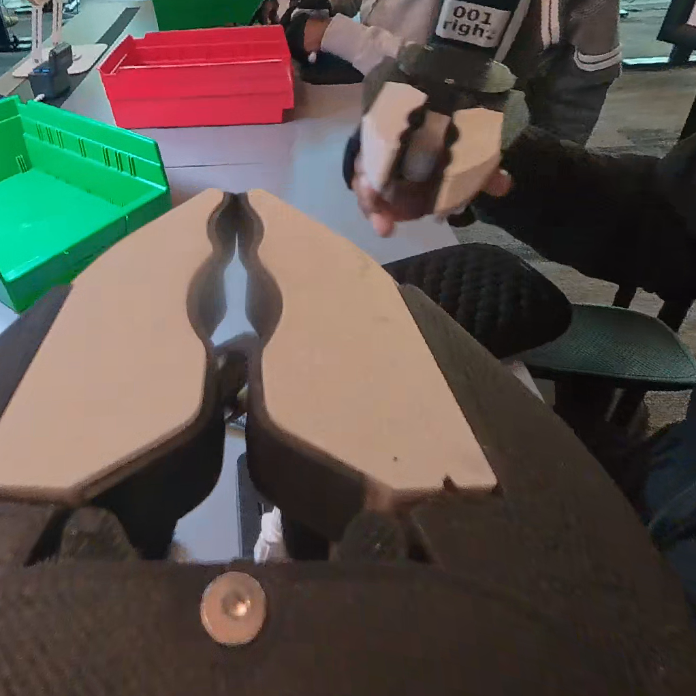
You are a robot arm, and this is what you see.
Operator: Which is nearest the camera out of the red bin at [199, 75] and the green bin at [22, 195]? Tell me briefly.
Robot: The green bin is the nearer one.
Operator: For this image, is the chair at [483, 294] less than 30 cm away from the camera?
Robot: No
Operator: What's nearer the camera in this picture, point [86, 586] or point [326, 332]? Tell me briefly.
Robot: Point [86, 586] sits closer.
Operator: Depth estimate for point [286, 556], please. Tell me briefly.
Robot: Looks like 35.4 cm.
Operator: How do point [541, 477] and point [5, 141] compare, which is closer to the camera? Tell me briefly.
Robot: Closer: point [541, 477]
